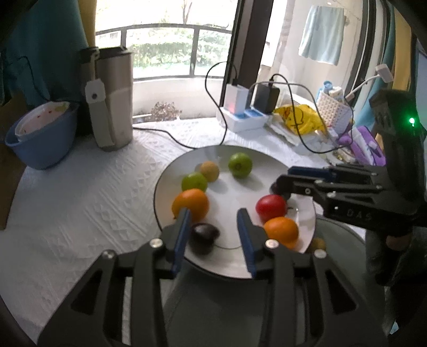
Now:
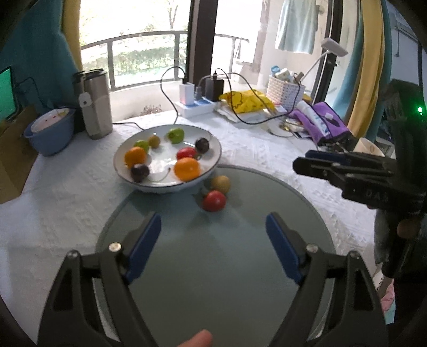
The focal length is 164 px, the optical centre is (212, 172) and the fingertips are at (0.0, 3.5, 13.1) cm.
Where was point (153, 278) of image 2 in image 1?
out of view
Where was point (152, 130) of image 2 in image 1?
[202, 151]
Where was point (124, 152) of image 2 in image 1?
[171, 194]
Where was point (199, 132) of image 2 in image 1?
[264, 160]
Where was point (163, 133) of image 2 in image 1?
[217, 157]
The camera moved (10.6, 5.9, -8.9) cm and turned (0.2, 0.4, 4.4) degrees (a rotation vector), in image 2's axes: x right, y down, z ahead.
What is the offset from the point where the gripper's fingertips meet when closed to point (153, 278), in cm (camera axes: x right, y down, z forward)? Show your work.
Same point in image 1: out of view, so can't triangulate
Depth by eye ≈ 13.9 cm
Right of the camera ≈ -6.2 cm
Down from the camera ≈ 11.3 cm
Offset = (right, down, depth) - fingertips = (-6.2, 11.3, 13.9) - (0.0, 3.5, 13.1) = (-6.2, 7.8, 0.8) cm
Would closing now pinch that exact spot? no
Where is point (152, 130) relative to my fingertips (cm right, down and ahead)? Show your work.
Same point in image 1: (202, 151)
Lens distortion: too large to triangulate
Depth by eye ≈ 30.9 cm
Right of the camera ≈ -12.1 cm
Down from the camera ≈ -8.5 cm
Offset = (right, down, depth) - fingertips = (-12.1, -8.5, 30.9) - (0.0, 3.5, 13.1) = (-12.1, -12.0, 17.8) cm
Would closing now pinch that exact spot? no
